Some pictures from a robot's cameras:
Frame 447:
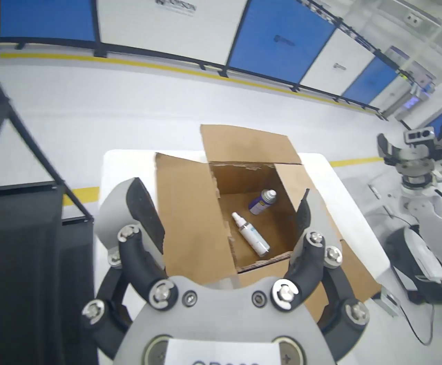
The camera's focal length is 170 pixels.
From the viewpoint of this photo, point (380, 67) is 9.5 feet away.
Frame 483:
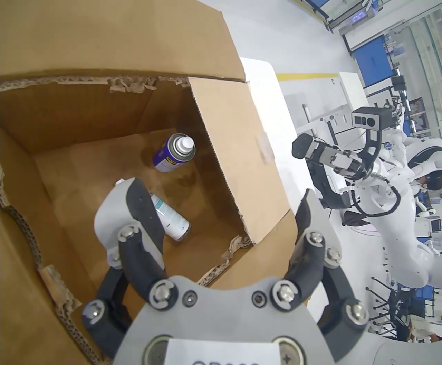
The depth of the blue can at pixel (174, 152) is 0.8 feet.
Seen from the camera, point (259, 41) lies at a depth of 6.0 feet.
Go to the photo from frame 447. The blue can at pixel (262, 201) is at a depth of 1.5 feet.
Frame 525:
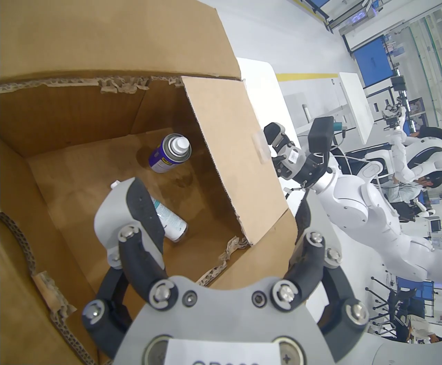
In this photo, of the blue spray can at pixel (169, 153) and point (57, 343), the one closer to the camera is point (57, 343).
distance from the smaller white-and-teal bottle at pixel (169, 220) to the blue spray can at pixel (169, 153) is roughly 0.4 feet
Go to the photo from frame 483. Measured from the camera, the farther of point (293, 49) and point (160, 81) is point (293, 49).
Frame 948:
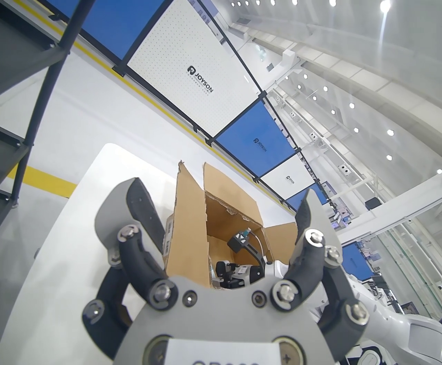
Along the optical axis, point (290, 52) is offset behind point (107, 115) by 14.4 feet.
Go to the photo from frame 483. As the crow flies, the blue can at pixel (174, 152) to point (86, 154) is 0.5 feet.
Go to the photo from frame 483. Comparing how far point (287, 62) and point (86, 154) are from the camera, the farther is point (287, 62).
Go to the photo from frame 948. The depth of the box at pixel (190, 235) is 0.9 feet.
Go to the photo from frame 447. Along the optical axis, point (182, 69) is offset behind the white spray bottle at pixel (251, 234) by 5.2 feet.
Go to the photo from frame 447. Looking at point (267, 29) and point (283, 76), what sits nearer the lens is point (267, 29).
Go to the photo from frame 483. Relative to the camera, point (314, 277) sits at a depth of 0.2 feet.
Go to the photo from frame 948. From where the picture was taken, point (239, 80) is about 7.0 feet away.
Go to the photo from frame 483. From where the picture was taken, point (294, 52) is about 7.6 feet away.
